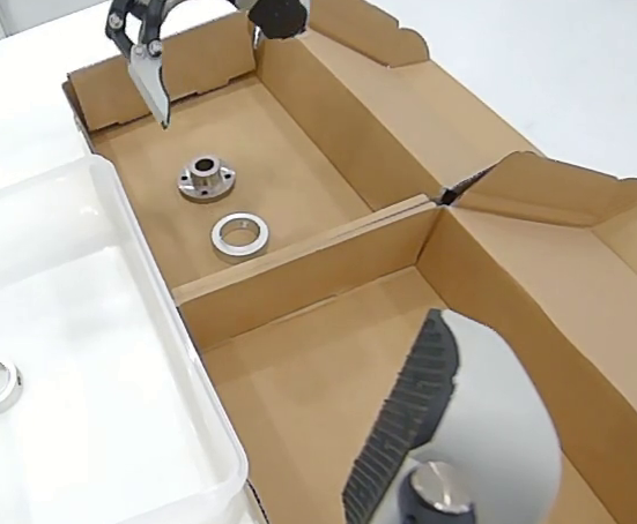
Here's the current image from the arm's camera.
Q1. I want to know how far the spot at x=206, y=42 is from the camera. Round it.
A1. Its depth is about 61 centimeters.

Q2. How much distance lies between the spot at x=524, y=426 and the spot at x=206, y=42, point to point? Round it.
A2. It's about 60 centimeters.

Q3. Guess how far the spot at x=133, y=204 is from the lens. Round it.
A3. The depth is 53 centimeters.

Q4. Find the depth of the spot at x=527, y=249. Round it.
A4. Somewhere near 46 centimeters.

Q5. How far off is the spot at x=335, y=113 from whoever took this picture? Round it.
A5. Looks like 56 centimeters.

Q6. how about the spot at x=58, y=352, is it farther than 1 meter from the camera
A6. No

